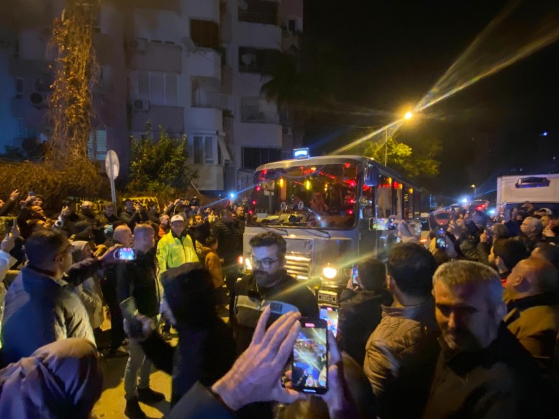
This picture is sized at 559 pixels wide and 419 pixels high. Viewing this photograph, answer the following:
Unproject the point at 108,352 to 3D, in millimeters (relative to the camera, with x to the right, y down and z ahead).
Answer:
(-2491, 2090, 6462)

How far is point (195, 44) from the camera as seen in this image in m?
31.1

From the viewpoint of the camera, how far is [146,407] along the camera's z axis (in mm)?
4949

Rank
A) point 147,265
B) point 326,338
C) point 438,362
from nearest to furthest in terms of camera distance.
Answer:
1. point 326,338
2. point 438,362
3. point 147,265

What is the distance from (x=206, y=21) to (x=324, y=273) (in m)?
28.3

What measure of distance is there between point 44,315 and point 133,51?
96.4 ft

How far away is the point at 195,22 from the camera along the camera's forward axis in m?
31.5

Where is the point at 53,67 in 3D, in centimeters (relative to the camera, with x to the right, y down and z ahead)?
(-1049, -656, 2104)

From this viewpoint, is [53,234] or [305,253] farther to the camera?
[305,253]

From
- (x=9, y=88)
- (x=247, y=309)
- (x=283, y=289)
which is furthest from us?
(x=9, y=88)

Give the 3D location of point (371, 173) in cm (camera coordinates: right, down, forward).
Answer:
(170, -66, 836)

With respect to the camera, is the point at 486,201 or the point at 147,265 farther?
the point at 486,201

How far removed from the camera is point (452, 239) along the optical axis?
851 cm

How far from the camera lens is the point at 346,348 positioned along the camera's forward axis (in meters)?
3.27

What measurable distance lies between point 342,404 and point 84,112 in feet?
66.9

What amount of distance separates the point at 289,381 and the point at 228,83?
3433 centimetres

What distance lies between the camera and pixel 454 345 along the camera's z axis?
1.94 meters

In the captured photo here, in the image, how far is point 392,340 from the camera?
2410mm

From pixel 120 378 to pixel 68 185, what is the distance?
1337 cm

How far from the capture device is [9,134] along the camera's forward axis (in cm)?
2783

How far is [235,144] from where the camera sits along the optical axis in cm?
3399

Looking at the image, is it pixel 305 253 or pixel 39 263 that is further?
pixel 305 253

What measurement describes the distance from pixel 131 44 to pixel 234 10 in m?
9.64
